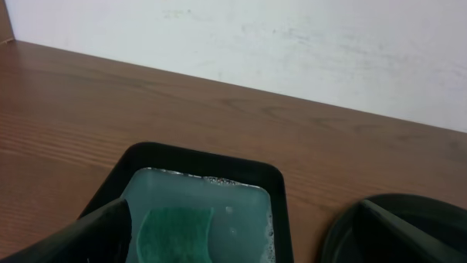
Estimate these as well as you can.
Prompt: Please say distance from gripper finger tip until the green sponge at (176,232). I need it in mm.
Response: Approx. 159mm.

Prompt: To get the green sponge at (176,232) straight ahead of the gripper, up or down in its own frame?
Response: Down.

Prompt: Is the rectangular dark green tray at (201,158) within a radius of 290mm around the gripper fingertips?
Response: Yes.

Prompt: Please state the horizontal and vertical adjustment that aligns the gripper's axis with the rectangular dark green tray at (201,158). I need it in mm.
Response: Left by 51mm; down by 106mm.

